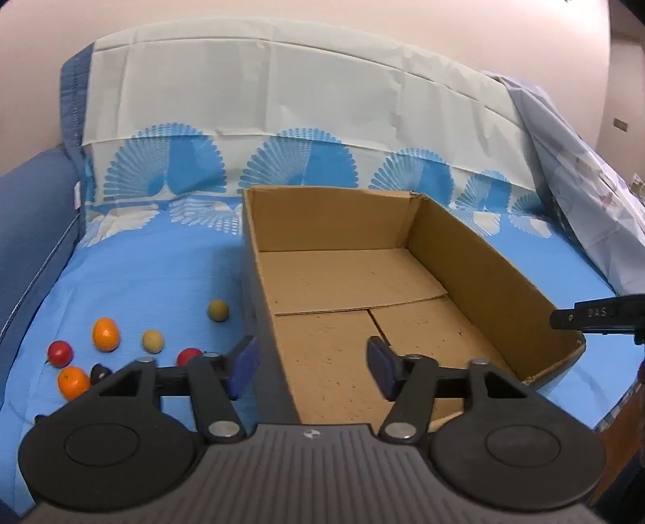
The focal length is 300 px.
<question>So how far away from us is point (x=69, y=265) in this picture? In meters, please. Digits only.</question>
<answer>0.394</answer>
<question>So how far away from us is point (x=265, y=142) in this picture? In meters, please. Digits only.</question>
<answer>0.582</answer>
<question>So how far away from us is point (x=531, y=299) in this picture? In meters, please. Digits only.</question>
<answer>0.270</answer>
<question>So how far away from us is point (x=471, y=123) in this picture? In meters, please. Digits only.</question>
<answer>0.701</answer>
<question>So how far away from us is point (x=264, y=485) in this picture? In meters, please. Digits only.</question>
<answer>0.044</answer>
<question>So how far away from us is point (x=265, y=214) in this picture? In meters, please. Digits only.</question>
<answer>0.407</answer>
